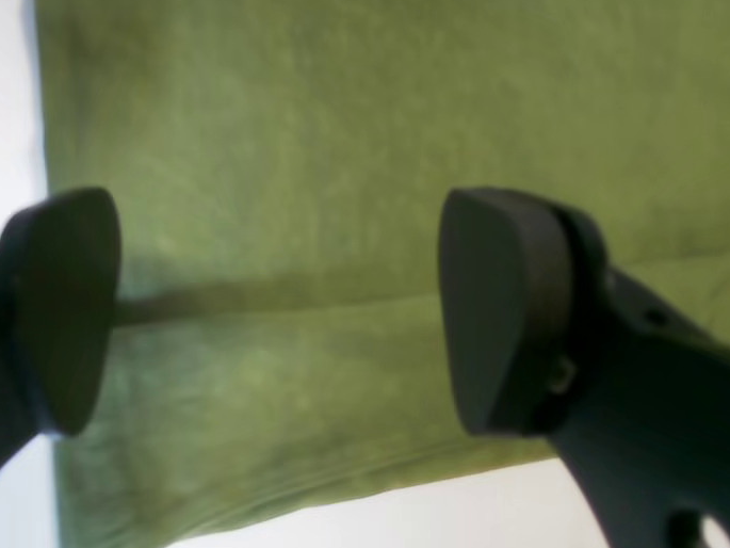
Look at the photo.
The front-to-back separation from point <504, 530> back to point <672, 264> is 38 mm.
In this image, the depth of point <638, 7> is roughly 227 mm.
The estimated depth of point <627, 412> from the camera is 76 mm.
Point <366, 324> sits 179 mm from the camera.
